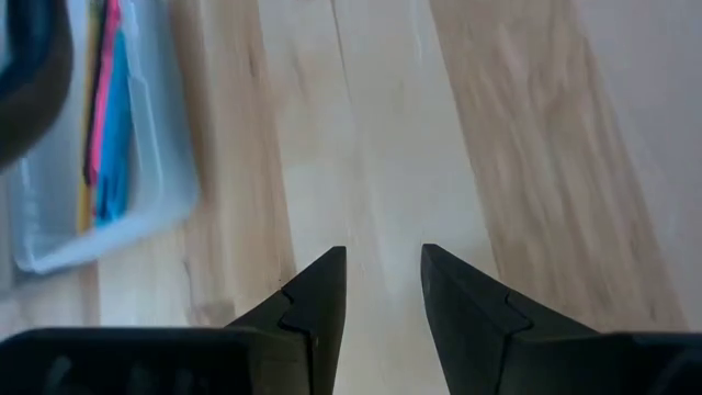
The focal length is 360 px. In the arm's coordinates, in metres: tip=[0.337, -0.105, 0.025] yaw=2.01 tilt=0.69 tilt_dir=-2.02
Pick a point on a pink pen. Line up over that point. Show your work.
Pink pen: at (95, 147)
Spot straight below the gripper: (420, 263)
Error right in the image: about -0.213 m
Error up in the image: about 0.075 m
Image right, in the arm's axes = (cos(yaw), sin(yaw)) = (cos(2.01), sin(2.01)) = (-0.425, 0.905)
Image up, in the arm's axes = (-sin(yaw), cos(yaw)) = (-0.905, -0.425)
Move = error right * image right + error up * image up = -0.213 * (-0.425, 0.905) + 0.075 * (-0.905, -0.425) = (0.023, -0.225) m
Target = tip + move = (0.337, -0.105) + (0.023, -0.225) = (0.360, -0.330) m
Distance to move = sqrt(0.023^2 + (-0.225)^2) = 0.226 m
Already lined up (within 0.02 m)? 0.226 >= 0.02, so no
